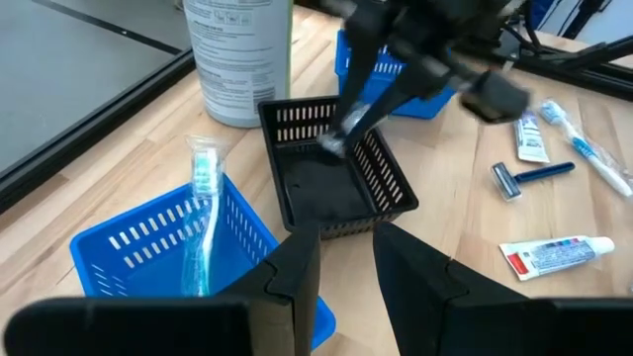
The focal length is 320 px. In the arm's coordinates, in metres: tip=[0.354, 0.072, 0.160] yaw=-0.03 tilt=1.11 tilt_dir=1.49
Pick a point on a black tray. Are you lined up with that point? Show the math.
Black tray: at (336, 183)
Spot straight below the gripper: (317, 339)
Offset right in the picture ≈ 0.023 m
Offset up in the picture ≈ 0.168 m
Picture right, in the arm's axes = (cos(yaw), sin(yaw)) = (cos(-0.03), sin(-0.03)) = (1.000, -0.030)
Picture up, in the arm's axes = (-sin(yaw), cos(yaw)) = (0.030, 1.000)
Move = offset right × picture right + offset up × picture up = 0.023 × (1.000, -0.030) + 0.168 × (0.030, 1.000) = (0.028, 0.167) m
New position = tip + move = (0.354, 0.072) + (0.028, 0.167) = (0.382, 0.239) m
Length of the move = √(0.028² + 0.167²) = 0.169 m
Lined up (within 0.02 m)? 0.169 ≥ 0.02, so no
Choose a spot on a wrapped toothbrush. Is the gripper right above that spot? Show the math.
Wrapped toothbrush: at (203, 212)
Spot straight below the gripper: (317, 339)
Offset right in the picture ≈ -0.086 m
Offset up in the picture ≈ 0.083 m
Picture right, in the arm's axes = (cos(yaw), sin(yaw)) = (cos(-0.03), sin(-0.03)) = (1.000, -0.030)
Picture up, in the arm's axes = (-sin(yaw), cos(yaw)) = (0.030, 1.000)
Move = offset right × picture right + offset up × picture up = -0.086 × (1.000, -0.030) + 0.083 × (0.030, 1.000) = (-0.084, 0.086) m
New position = tip + move = (0.354, 0.072) + (-0.084, 0.086) = (0.270, 0.158) m
Length of the move = √((-0.084)² + 0.086²) = 0.120 m
Lined up (within 0.02 m)? 0.120 ≥ 0.02, so no
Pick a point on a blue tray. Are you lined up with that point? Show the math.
Blue tray: at (159, 242)
Spot straight below the gripper: (317, 339)
Offset right in the picture ≈ -0.126 m
Offset up in the picture ≈ 0.081 m
Picture right, in the arm's axes = (cos(yaw), sin(yaw)) = (cos(-0.03), sin(-0.03)) = (1.000, -0.030)
Picture up, in the arm's axes = (-sin(yaw), cos(yaw)) = (0.030, 1.000)
Move = offset right × picture right + offset up × picture up = -0.126 × (1.000, -0.030) + 0.081 × (0.030, 1.000) = (-0.124, 0.085) m
New position = tip + move = (0.354, 0.072) + (-0.124, 0.085) = (0.230, 0.157) m
Length of the move = √((-0.124)² + 0.085²) = 0.150 m
Lined up (within 0.02 m)? 0.150 ≥ 0.02, so no
